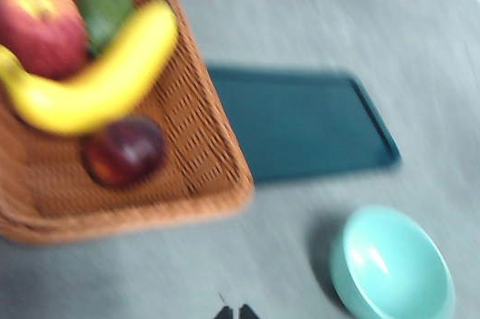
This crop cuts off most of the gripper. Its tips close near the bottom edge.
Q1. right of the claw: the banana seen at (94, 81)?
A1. no

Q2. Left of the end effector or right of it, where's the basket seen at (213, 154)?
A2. The answer is left.

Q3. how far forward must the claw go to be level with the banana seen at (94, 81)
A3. The banana seen at (94, 81): 25.8 cm.

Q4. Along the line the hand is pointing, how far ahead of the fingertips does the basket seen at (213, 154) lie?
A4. Approximately 25.9 cm.

